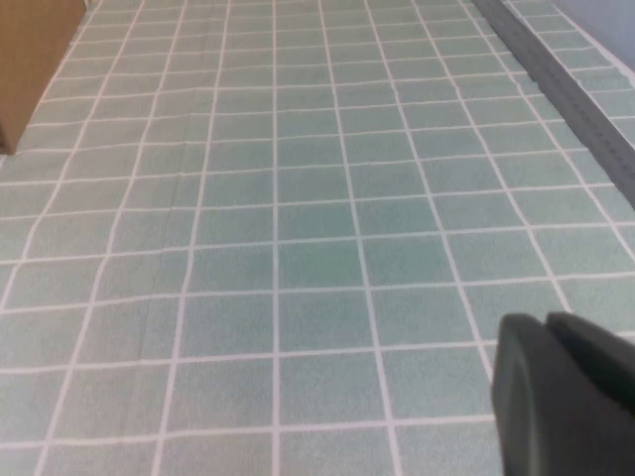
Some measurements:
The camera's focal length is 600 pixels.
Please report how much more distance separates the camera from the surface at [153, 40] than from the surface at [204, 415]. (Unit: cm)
32.3
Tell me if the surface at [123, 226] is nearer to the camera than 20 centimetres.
no
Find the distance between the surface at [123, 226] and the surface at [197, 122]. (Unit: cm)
12.8
